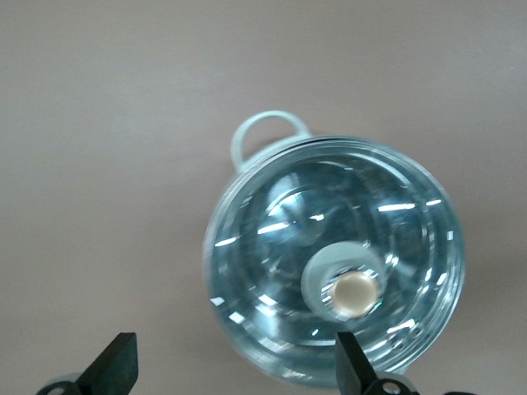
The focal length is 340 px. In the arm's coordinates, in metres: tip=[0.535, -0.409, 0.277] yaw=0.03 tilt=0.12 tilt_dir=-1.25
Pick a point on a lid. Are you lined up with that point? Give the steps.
Lid: at (334, 235)
Spot straight below the gripper: (241, 239)
Gap right in the picture: about 0.110 m
Gap up in the picture: about -0.015 m
Picture right, in the arm's axes = (cos(yaw), sin(yaw)) = (cos(0.03), sin(0.03)) = (1.000, 0.030)
Picture up, in the arm's axes = (-sin(yaw), cos(yaw)) = (-0.030, 1.000)
Move = gap right * picture right + gap up * picture up = 0.110 * (1.000, 0.030) + (-0.015) * (-0.030, 1.000) = (0.110, -0.012) m
Target = tip + move = (0.535, -0.409) + (0.110, -0.012) = (0.645, -0.421) m
Length of the move = sqrt(0.110^2 + (-0.012)^2) = 0.111 m
Lined up (within 0.02 m)? 0.111 >= 0.02, so no
